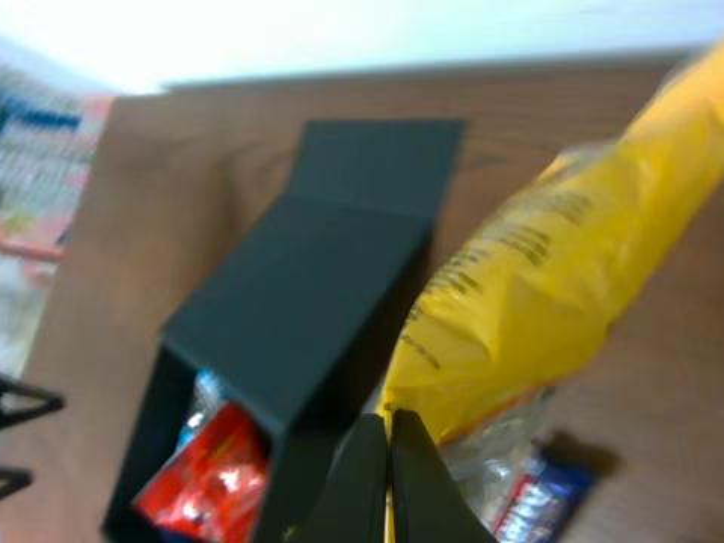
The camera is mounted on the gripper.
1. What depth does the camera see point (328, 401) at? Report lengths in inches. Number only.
12.7
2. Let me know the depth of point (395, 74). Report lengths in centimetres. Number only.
42.7
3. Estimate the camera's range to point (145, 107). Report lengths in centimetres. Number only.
83.6
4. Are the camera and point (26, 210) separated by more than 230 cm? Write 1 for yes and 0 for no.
0
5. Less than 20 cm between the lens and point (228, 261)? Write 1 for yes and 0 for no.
0
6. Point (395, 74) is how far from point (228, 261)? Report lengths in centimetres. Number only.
22.1
